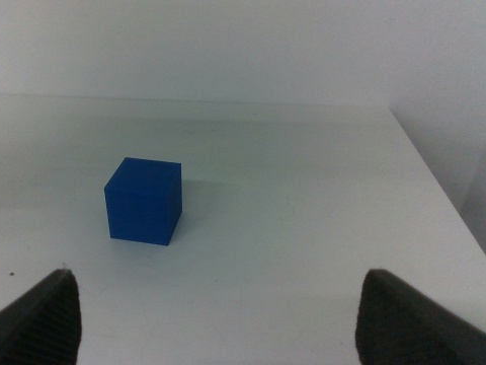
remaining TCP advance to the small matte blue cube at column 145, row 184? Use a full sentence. The remaining forward travel before the fingers are even with the small matte blue cube at column 145, row 184 is 237 mm.
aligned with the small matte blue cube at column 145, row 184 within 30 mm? No
